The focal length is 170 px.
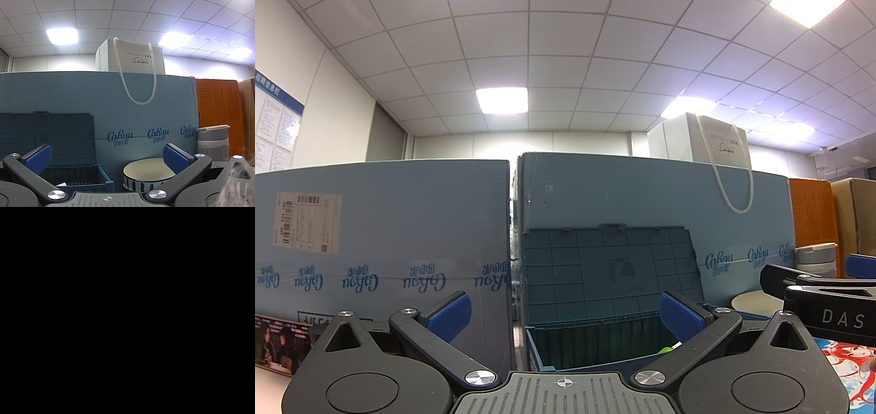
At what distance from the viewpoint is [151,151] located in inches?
13.87

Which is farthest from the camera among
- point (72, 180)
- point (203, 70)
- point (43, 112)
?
point (203, 70)

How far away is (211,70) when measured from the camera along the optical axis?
4582mm

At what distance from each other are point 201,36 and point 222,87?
11.281 feet

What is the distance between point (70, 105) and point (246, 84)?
20.38 inches

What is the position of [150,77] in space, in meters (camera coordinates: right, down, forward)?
(0.052, -0.057, 0.379)

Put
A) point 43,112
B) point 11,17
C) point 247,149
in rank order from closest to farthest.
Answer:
point 43,112
point 247,149
point 11,17

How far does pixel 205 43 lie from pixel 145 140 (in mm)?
4077

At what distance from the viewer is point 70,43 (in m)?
3.43

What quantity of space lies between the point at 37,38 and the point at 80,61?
1.29m

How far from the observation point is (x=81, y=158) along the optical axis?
0.28m

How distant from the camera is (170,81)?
394 millimetres

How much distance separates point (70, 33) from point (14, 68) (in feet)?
6.40

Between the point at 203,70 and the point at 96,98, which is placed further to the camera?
the point at 203,70

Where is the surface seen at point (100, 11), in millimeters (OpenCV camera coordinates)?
(-398, -1471, 2457)

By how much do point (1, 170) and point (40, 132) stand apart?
231mm

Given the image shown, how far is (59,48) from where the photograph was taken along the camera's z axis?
3.57 meters

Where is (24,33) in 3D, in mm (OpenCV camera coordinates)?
(-1944, -1379, 2687)

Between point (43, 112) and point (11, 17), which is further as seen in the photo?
point (11, 17)

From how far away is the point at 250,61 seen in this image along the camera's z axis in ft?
14.89

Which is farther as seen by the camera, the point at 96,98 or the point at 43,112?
the point at 96,98

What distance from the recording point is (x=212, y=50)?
4.03m

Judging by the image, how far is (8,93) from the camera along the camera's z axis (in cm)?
28.0
